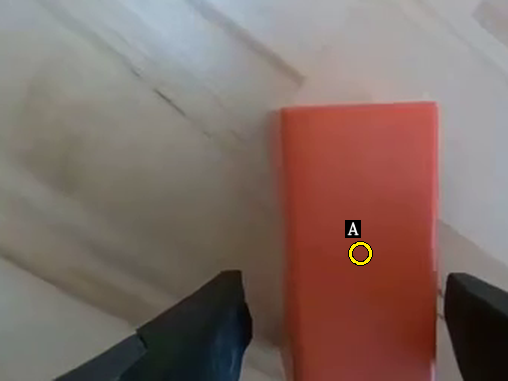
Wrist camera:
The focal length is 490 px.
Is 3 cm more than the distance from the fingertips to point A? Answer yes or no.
yes
